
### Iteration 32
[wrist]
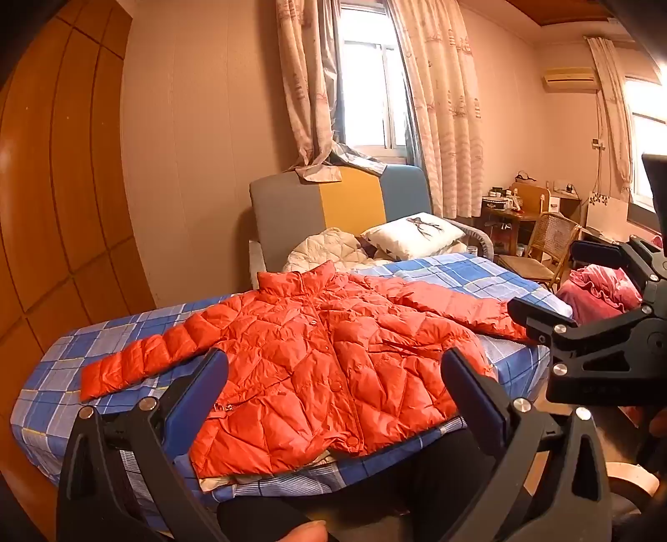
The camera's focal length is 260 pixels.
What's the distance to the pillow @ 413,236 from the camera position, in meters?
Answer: around 1.20 metres

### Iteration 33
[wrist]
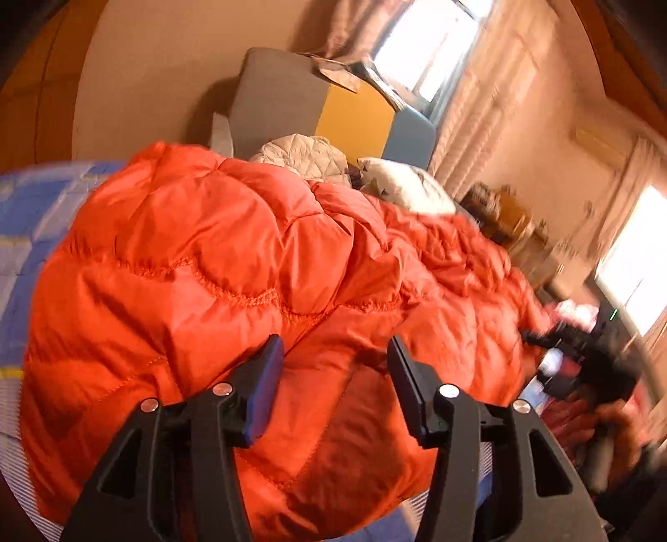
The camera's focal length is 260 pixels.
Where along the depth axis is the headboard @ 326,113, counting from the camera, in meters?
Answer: around 0.94 metres
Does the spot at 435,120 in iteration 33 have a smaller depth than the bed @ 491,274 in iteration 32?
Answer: no
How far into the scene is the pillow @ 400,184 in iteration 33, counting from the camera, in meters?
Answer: around 0.91 metres
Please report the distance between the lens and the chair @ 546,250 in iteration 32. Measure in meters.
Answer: around 1.26 metres
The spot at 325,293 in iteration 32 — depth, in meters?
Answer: around 0.69 metres
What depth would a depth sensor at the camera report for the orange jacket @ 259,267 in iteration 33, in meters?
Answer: around 0.13 metres
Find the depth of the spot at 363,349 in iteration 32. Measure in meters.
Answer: around 0.44 metres
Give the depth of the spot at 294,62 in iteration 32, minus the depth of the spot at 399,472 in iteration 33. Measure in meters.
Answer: 0.98 metres
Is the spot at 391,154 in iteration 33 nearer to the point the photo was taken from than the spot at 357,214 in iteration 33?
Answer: no
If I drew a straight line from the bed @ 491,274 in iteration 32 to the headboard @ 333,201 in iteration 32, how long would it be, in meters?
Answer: around 0.95 metres
